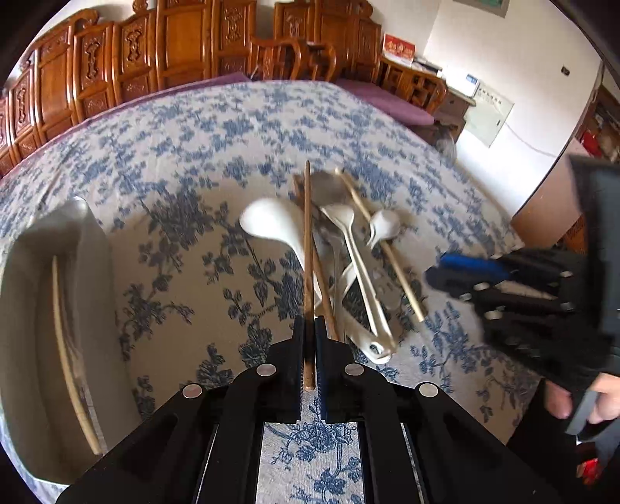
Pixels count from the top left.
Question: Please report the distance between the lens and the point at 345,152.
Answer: The point at 345,152 sits about 30.5 cm away.

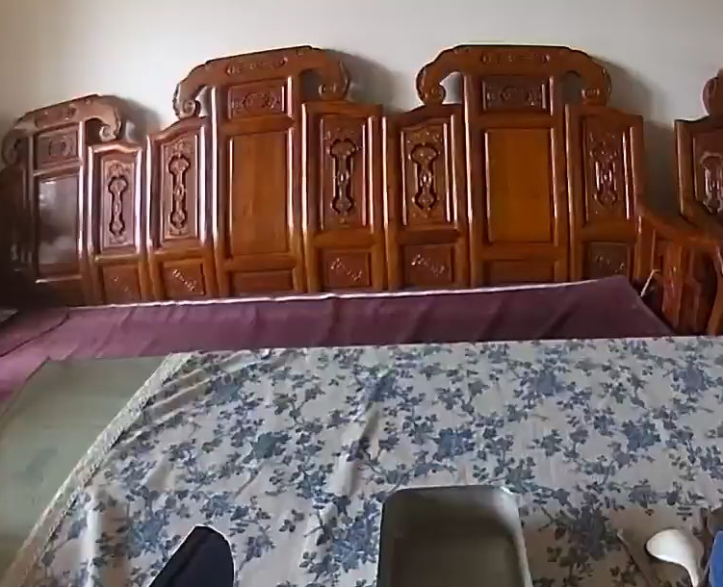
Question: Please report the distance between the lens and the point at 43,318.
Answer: The point at 43,318 sits about 165.2 cm away.

